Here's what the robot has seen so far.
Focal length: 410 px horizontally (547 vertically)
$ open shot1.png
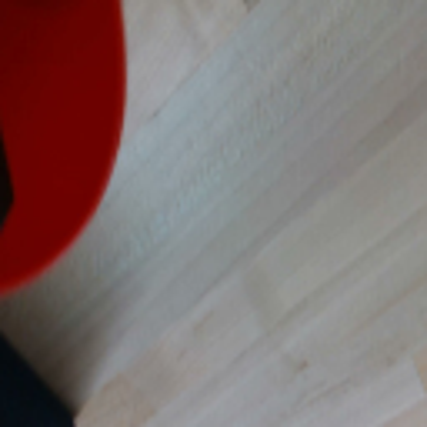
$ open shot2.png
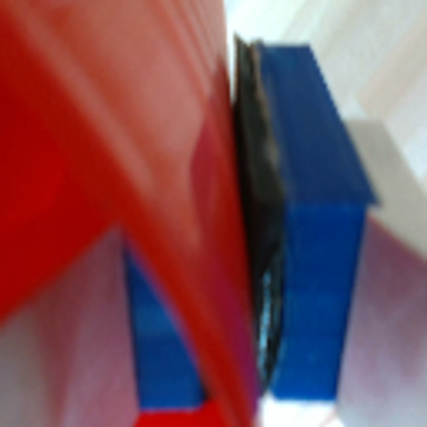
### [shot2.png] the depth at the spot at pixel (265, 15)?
Somewhere near 24.6 centimetres.

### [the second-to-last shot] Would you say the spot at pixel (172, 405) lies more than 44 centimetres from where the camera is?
no

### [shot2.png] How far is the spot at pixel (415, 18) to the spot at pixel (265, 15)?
9.2 centimetres

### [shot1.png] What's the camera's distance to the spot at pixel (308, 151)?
The camera is 16.3 centimetres from the spot at pixel (308, 151).

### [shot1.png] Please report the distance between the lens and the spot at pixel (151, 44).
Roughly 14.6 centimetres from the viewpoint.

